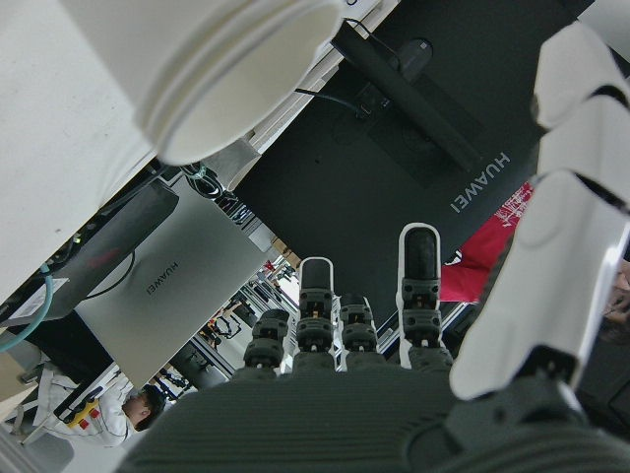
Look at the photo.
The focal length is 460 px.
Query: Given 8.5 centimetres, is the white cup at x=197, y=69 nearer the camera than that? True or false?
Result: False.
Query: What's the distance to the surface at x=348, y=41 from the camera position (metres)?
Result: Approximately 0.576 metres.
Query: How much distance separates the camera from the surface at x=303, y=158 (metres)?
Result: Roughly 0.681 metres.
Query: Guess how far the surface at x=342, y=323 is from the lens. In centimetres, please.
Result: That's 21.8 centimetres.
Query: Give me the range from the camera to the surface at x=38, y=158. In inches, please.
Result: I'd estimate 12.5 inches.
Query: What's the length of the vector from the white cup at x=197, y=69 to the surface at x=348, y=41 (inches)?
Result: That's roughly 17.7 inches.
